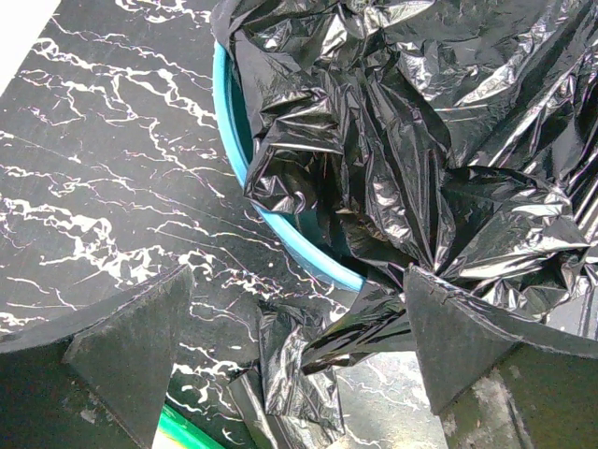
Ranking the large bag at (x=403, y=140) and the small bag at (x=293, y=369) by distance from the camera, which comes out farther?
small bag
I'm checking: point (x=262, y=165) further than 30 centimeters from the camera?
no
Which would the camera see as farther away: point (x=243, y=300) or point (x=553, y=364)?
point (x=243, y=300)
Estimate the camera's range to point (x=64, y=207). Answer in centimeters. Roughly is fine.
44
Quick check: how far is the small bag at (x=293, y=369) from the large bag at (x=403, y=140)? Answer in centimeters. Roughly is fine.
30
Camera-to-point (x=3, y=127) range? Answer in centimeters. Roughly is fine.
46
